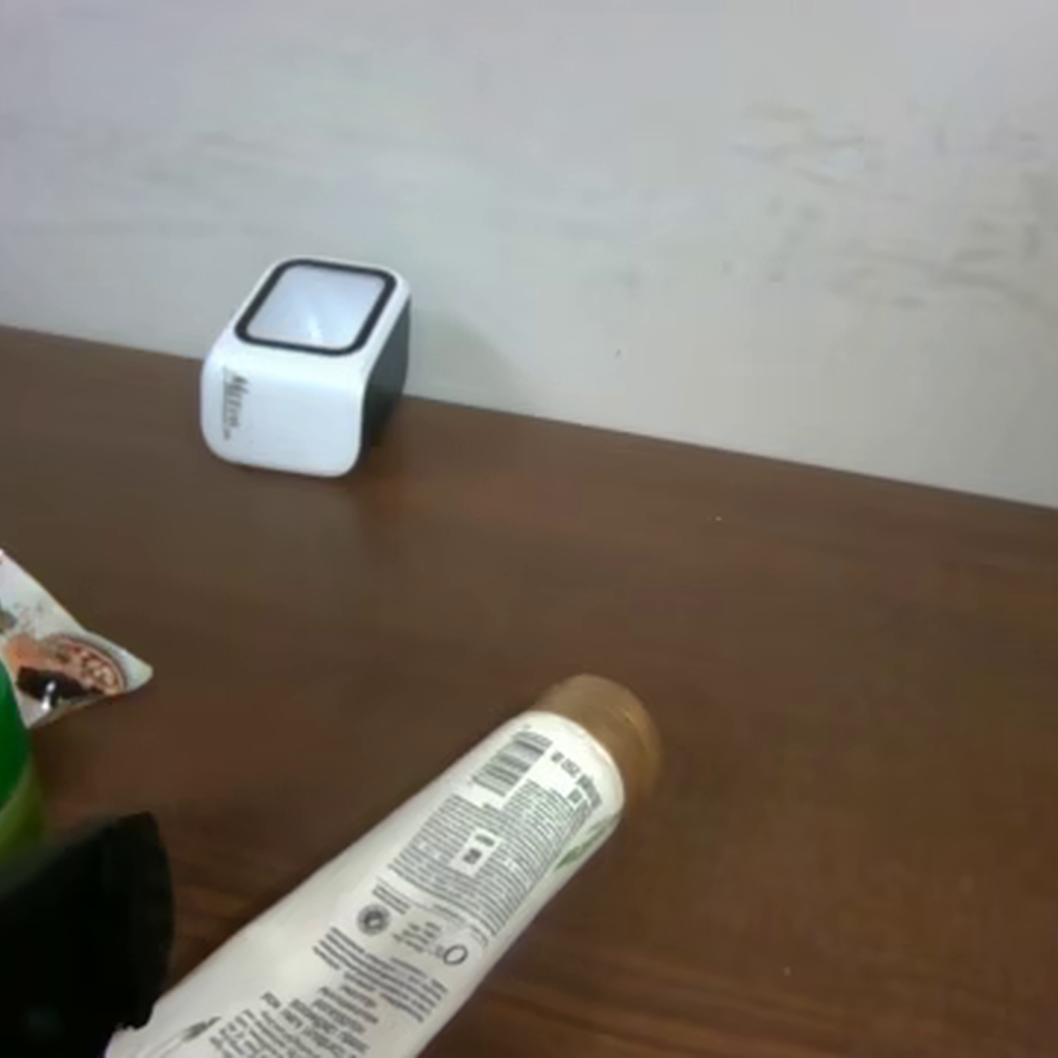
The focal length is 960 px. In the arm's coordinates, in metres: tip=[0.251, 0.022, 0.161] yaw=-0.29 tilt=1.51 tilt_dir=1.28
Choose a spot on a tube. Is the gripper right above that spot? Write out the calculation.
Tube: pixel (345, 974)
Spot straight below the gripper: below the image
Gap right in the image ~ -0.054 m
Gap up in the image ~ 0.085 m
Image right, in the arm's axes = (cos(yaw), sin(yaw)) = (cos(-0.29), sin(-0.29)) = (0.958, -0.286)
Image up, in the arm's axes = (-sin(yaw), cos(yaw)) = (0.286, 0.958)
Move = gap right * image right + gap up * image up = -0.054 * (0.958, -0.286) + 0.085 * (0.286, 0.958) = (-0.027, 0.097) m
New position = tip + move = (0.251, 0.022) + (-0.027, 0.097) = (0.224, 0.119) m
Distance to move = sqrt((-0.027)**2 + 0.097**2) = 0.101 m
Lined up (within 0.02 m)? 0.101 >= 0.02, so no
